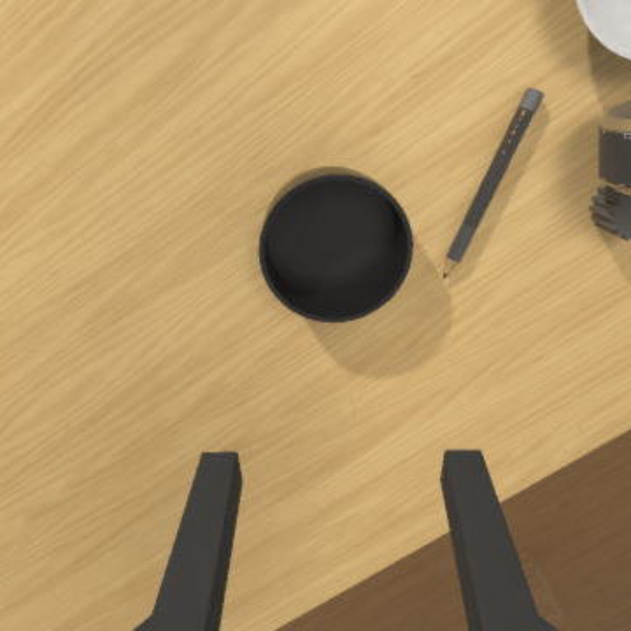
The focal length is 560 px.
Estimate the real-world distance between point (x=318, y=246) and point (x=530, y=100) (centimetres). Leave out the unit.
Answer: 13.2
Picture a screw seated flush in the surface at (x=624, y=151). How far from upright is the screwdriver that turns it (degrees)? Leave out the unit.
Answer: 77
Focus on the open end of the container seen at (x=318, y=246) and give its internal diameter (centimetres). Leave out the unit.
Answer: 7.4
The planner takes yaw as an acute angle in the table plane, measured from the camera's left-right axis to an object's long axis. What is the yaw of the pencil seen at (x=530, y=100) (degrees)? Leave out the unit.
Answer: 69
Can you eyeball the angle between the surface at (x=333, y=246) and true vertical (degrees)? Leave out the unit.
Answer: 90
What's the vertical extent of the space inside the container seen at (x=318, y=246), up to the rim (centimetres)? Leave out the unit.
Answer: 2.7
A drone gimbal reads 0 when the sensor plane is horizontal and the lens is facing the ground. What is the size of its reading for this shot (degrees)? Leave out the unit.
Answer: 25
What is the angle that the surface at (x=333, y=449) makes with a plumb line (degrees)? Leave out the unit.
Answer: 90
